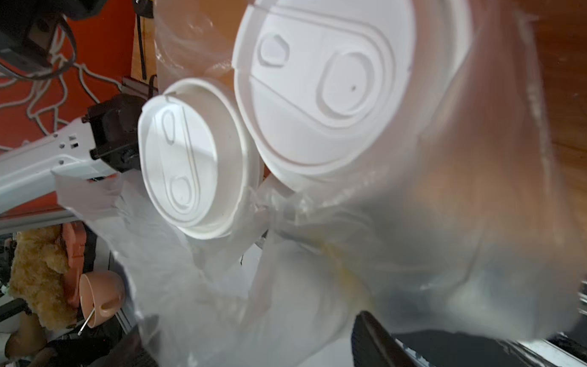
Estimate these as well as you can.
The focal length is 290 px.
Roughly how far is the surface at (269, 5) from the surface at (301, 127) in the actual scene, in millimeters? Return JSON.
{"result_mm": 45}
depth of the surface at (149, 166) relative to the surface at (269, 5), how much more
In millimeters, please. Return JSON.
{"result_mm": 54}
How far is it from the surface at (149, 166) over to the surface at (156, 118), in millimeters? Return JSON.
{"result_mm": 28}
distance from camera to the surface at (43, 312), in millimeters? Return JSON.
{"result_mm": 643}
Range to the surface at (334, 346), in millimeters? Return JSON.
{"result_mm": 332}
